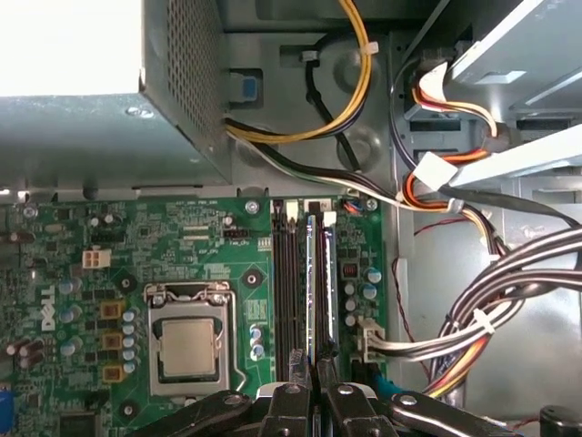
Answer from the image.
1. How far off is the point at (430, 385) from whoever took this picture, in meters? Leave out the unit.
0.17
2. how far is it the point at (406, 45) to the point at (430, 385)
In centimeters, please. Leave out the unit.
20
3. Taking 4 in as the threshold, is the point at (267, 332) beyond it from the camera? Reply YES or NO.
YES
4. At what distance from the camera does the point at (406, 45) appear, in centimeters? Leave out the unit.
23
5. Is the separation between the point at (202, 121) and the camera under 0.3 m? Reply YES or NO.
YES
